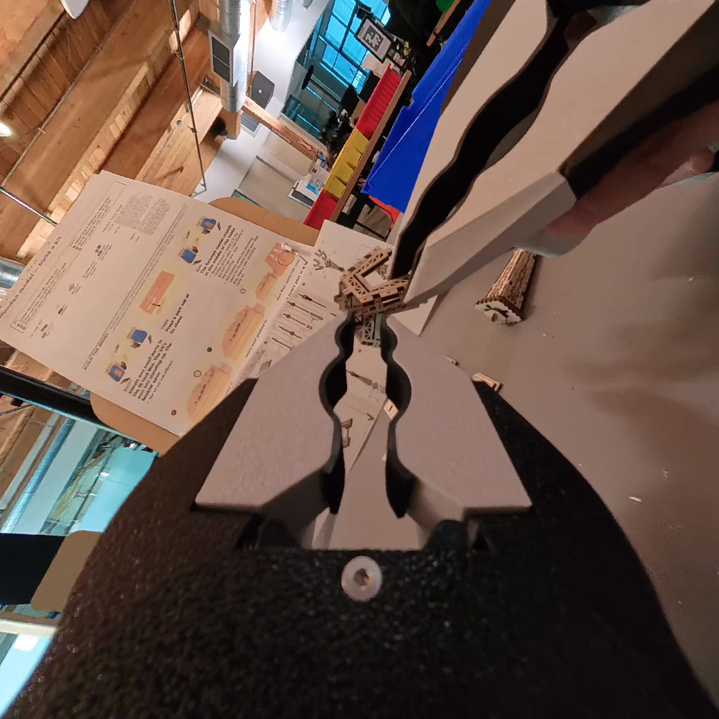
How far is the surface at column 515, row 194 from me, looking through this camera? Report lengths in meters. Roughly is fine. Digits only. 0.09
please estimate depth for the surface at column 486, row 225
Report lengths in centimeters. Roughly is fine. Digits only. 10
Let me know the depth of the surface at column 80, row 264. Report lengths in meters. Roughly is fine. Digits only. 0.47
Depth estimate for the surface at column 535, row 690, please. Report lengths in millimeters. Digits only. 41
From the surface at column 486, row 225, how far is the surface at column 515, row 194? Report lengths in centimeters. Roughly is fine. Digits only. 1
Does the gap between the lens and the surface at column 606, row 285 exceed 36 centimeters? No
